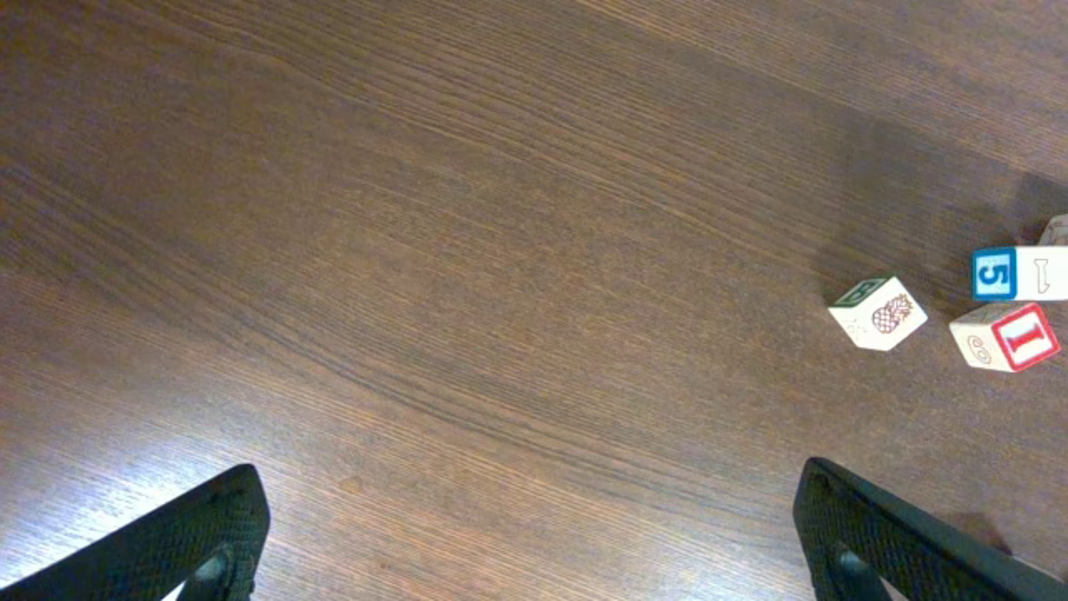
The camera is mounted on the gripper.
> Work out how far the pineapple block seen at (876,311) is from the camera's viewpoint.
11.7 inches
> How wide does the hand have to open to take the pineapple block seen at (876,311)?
1.5 inches
